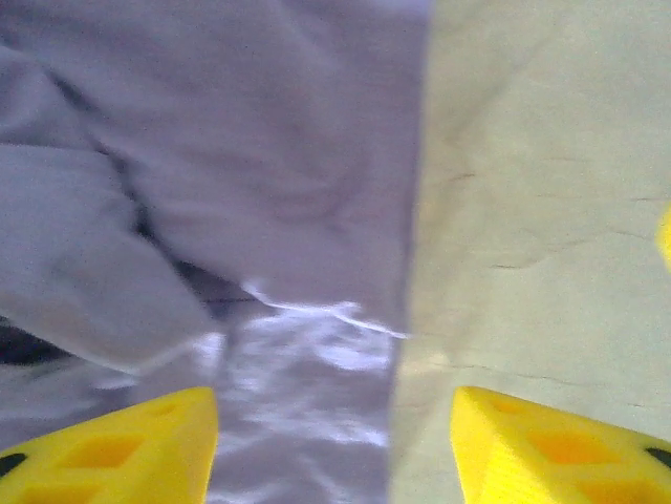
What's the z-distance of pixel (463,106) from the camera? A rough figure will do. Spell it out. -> eighteen centimetres
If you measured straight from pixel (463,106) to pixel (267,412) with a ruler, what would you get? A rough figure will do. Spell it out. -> sixteen centimetres
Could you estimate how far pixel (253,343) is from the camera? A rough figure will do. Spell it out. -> eighteen centimetres
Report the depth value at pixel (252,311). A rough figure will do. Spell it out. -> seventeen centimetres
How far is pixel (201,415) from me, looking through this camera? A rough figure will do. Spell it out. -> eight centimetres
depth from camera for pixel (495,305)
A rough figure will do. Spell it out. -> twenty centimetres
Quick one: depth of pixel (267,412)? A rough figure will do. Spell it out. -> eighteen centimetres
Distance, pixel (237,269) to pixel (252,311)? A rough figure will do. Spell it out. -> two centimetres
